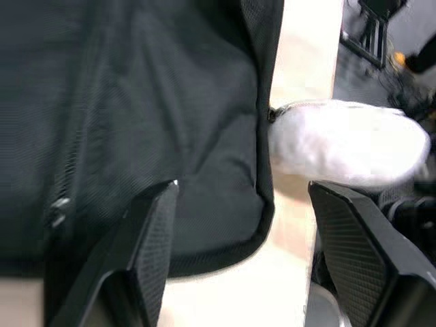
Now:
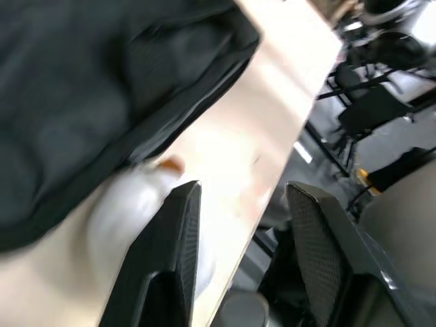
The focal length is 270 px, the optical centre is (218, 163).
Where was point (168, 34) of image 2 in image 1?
moved
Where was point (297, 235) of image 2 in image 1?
on the gripper
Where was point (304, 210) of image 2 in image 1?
on the gripper
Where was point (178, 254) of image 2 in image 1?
on the gripper
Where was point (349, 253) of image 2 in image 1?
on the gripper
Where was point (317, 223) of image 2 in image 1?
on the gripper
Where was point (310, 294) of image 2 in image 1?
on the gripper
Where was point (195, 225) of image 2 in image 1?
on the gripper
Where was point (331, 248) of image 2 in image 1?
on the gripper
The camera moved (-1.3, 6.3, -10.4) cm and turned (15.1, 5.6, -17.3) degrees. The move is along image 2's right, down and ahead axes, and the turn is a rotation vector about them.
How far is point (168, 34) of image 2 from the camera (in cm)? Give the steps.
Same point in image 1: it moved, so can't triangulate
Depth by eye ≈ 20.0 cm
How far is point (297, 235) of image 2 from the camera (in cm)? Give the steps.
Same point in image 1: it moves with the camera, so can't triangulate
Depth by eye ≈ 9.1 cm
